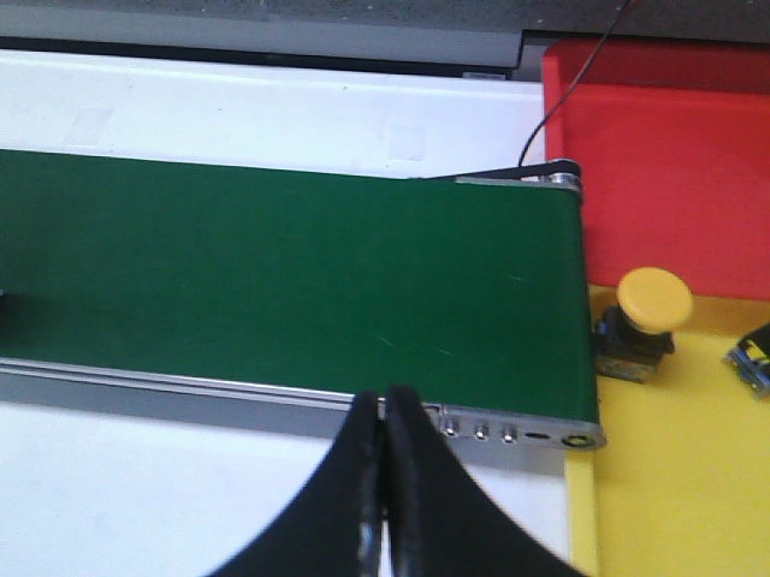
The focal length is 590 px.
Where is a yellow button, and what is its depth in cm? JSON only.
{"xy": [653, 297], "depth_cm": 31.4}
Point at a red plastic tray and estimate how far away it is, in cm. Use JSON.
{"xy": [664, 125], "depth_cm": 49.5}
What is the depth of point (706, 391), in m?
0.363
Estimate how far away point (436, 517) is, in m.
0.071
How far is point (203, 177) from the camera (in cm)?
38.3
